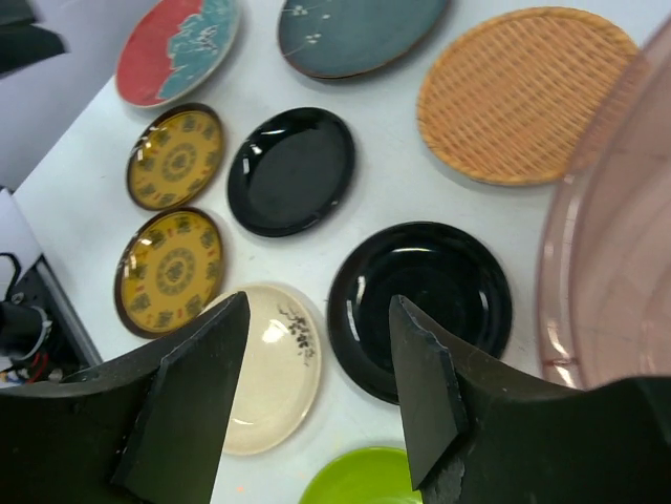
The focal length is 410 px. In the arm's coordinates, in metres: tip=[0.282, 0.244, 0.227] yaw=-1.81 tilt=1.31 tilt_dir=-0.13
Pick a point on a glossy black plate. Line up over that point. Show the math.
Glossy black plate: at (432, 263)
Spot straight below the gripper: (425, 372)
Offset right in the picture ~ 0.015 m
Offset up in the picture ~ 0.088 m
Picture right, in the arm's axes = (cos(yaw), sin(yaw)) = (cos(-1.81), sin(-1.81)) = (-0.237, -0.972)
Picture up, in the arm's axes = (-sin(yaw), cos(yaw)) = (0.972, -0.237)
Move = offset right * picture right + offset up * picture up = 0.015 * (-0.237, -0.972) + 0.088 * (0.972, -0.237) = (0.082, -0.035) m
Target = tip + move = (0.282, 0.244) + (0.082, -0.035) = (0.364, 0.209) m
Length of the move = sqrt(0.082**2 + (-0.035)**2) = 0.089 m
Already lined up (within 0.02 m)? 0.089 >= 0.02, so no
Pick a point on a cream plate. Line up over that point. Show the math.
Cream plate: at (280, 372)
Spot straight below the gripper: (425, 372)
Offset right in the picture ~ -0.131 m
Offset up in the picture ~ 0.006 m
Picture right, in the arm's axes = (cos(yaw), sin(yaw)) = (cos(-1.81), sin(-1.81)) = (-0.237, -0.972)
Picture up, in the arm's axes = (-sin(yaw), cos(yaw)) = (0.972, -0.237)
Move = offset right * picture right + offset up * picture up = -0.131 * (-0.237, -0.972) + 0.006 * (0.972, -0.237) = (0.037, 0.126) m
Target = tip + move = (0.282, 0.244) + (0.037, 0.126) = (0.319, 0.370) m
Length of the move = sqrt(0.037**2 + 0.126**2) = 0.131 m
Already lined up (within 0.02 m)? 0.131 >= 0.02, so no
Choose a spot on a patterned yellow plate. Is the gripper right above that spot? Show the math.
Patterned yellow plate: at (171, 265)
Spot straight below the gripper: (425, 372)
Offset right in the picture ~ -0.276 m
Offset up in the picture ~ 0.129 m
Picture right, in the arm's axes = (cos(yaw), sin(yaw)) = (cos(-1.81), sin(-1.81)) = (-0.237, -0.972)
Picture up, in the arm's axes = (-sin(yaw), cos(yaw)) = (0.972, -0.237)
Move = offset right * picture right + offset up * picture up = -0.276 * (-0.237, -0.972) + 0.129 * (0.972, -0.237) = (0.191, 0.238) m
Target = tip + move = (0.282, 0.244) + (0.191, 0.238) = (0.473, 0.482) m
Length of the move = sqrt(0.191**2 + 0.238**2) = 0.305 m
Lined up (within 0.02 m)? 0.305 >= 0.02, so no
